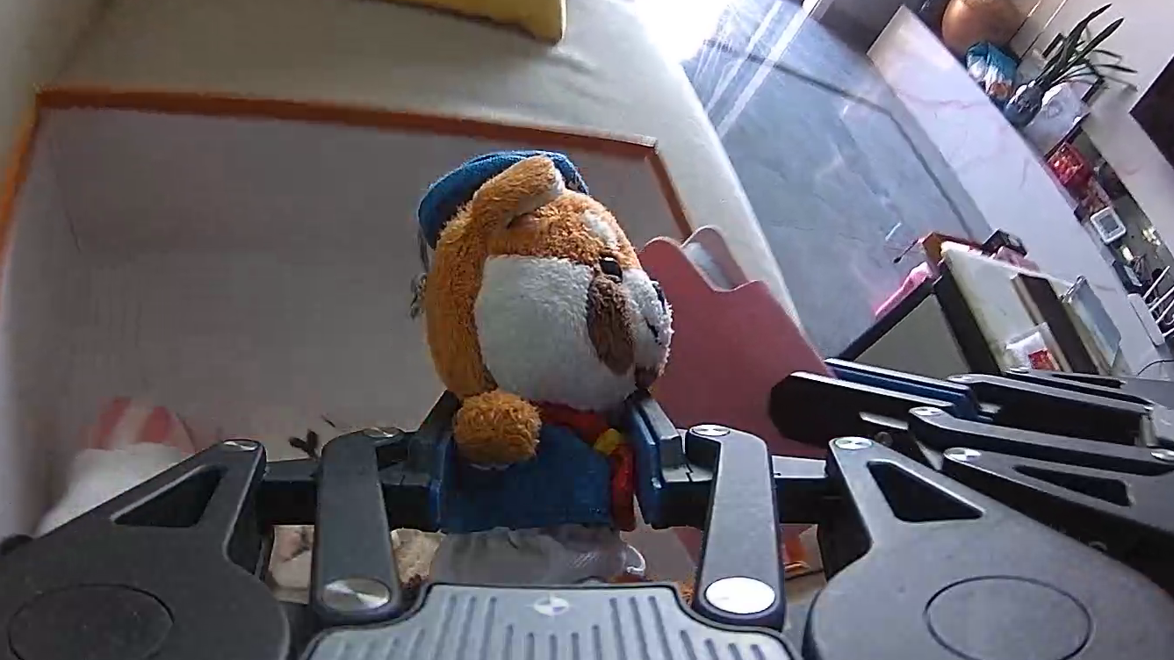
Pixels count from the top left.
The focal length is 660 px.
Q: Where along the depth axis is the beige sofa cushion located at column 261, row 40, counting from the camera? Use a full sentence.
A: The beige sofa cushion located at column 261, row 40 lies at roughly 17.9 inches from the camera.
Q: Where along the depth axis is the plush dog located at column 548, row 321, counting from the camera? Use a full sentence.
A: The plush dog located at column 548, row 321 lies at roughly 4.9 inches from the camera.
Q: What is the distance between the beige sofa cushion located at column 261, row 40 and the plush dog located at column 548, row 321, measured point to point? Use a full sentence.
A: The vector from the beige sofa cushion located at column 261, row 40 to the plush dog located at column 548, row 321 has a length of 17.1 inches.
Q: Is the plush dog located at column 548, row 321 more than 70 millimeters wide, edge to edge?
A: No
